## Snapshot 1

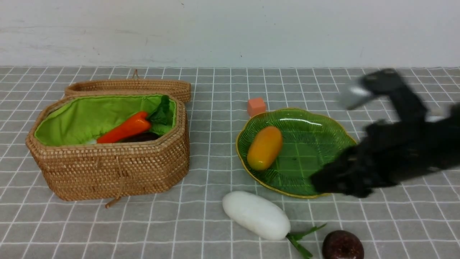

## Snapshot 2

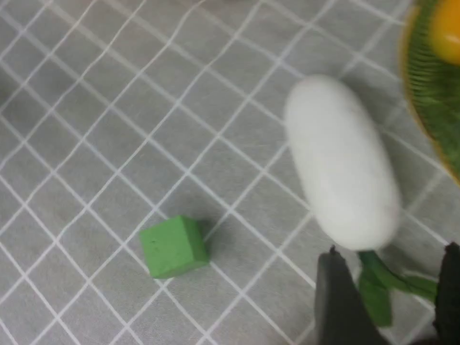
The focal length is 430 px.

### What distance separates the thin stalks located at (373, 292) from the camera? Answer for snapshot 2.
Maybe 29.2 cm.

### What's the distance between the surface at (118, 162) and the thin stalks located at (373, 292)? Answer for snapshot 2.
Somewhere around 23.0 cm.

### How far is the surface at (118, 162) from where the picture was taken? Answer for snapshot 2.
Maybe 38.0 cm.

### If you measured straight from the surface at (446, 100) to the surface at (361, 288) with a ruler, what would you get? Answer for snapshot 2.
14.6 cm

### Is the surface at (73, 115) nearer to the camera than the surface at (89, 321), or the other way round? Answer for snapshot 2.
The nearer one is the surface at (89, 321).

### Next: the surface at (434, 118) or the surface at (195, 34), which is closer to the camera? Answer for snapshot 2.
The surface at (434, 118), I think.

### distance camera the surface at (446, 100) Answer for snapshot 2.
Maybe 31.2 cm.

